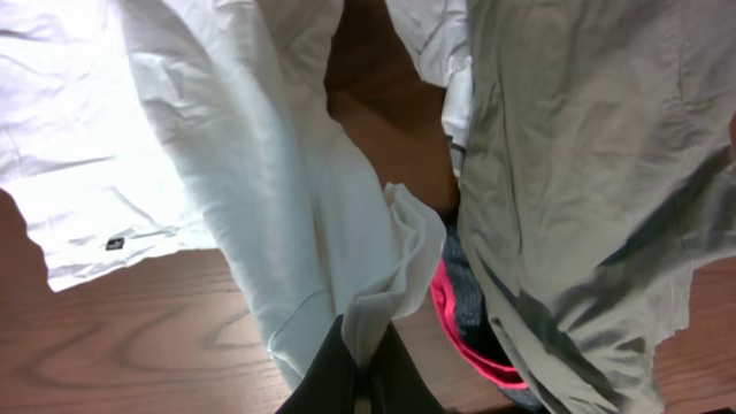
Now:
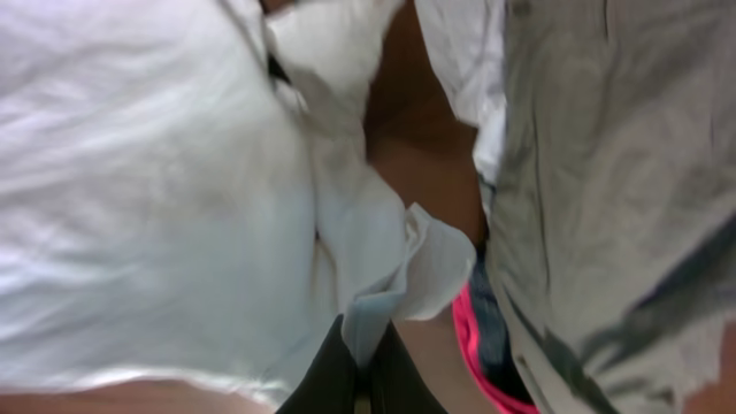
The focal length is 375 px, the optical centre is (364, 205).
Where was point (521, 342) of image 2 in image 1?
[495, 303]
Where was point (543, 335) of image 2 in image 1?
[517, 295]
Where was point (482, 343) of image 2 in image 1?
[458, 307]
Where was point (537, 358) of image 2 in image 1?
[511, 318]
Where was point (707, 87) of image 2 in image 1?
[675, 34]
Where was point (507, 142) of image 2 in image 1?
[475, 102]
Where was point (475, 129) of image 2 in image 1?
[442, 89]
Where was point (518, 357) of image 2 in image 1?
[493, 318]
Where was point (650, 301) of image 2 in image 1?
[621, 255]
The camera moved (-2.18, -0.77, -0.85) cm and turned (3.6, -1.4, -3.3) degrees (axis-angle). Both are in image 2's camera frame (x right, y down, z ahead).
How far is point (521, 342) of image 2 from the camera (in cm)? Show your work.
In image 1: (495, 303)
Lens distortion: small
Without the rotation = (495, 303) rotated by (-3.6, 1.4, 3.3) degrees = (501, 338)
Parallax in x = 501 − 521 = -20 px
Pixels from centre = 501 − 364 = 137 px
Depth = (focal length × move right − pixels from centre × move ahead) / parallax = (375 × (-2.18) − 137 × (-0.85)) / (-20) = (-817.5 − (-116.45)) / (-20) = -701.05 / (-20) = 35.1 cm
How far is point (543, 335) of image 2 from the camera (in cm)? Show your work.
In image 1: (517, 295)
Lens distortion: small
Without the rotation = (517, 295) rotated by (-3.6, 1.4, 3.3) degrees = (524, 331)
Parallax in x = 524 − 543 = -19 px
Pixels from centre = 524 − 364 = 160 px
Depth = (focal length × move right − pixels from centre × move ahead) / parallax = (375 × (-2.18) − 160 × (-0.85)) / (-19) = (-817.5 − (-136)) / (-19) = -681.5 / (-19) = 35.9 cm
